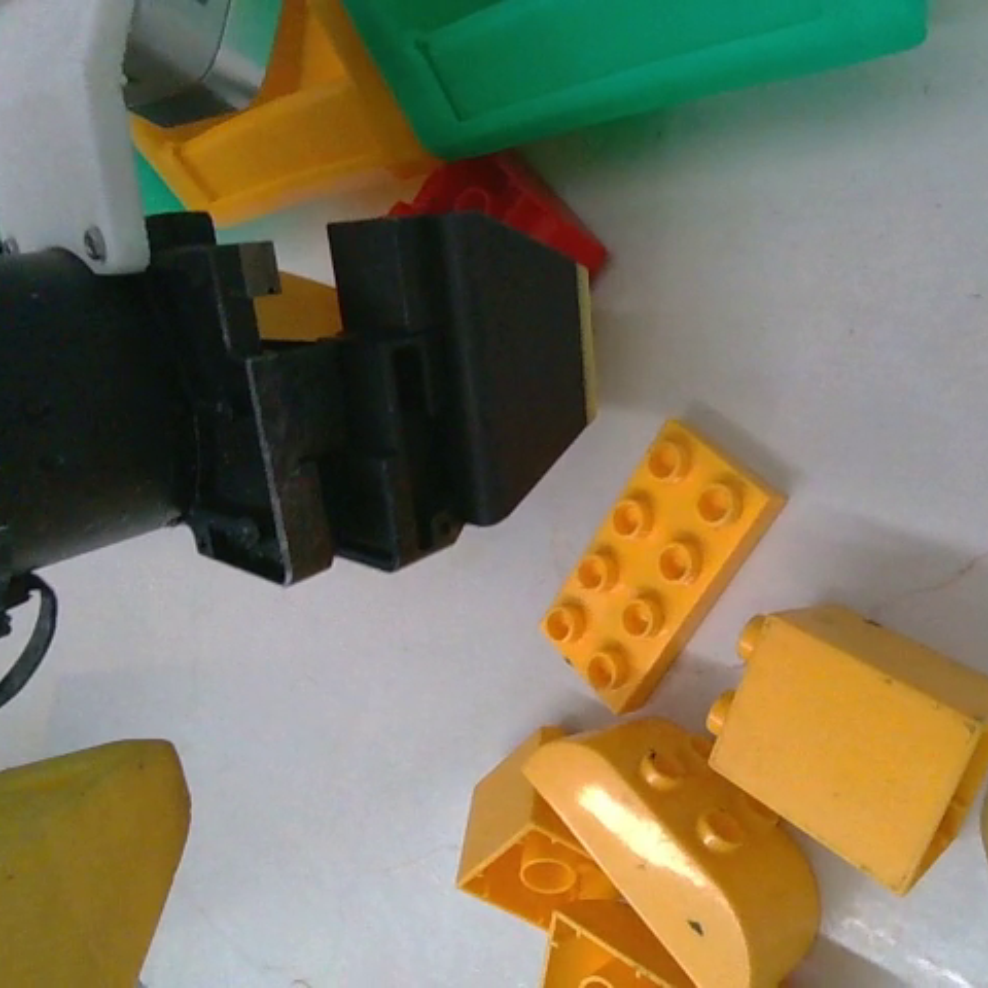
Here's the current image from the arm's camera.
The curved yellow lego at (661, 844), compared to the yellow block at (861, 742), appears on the left side in the image.
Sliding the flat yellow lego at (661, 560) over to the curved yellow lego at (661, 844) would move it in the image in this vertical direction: down.
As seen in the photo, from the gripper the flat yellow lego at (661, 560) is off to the right.
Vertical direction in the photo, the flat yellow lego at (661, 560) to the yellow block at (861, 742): down.
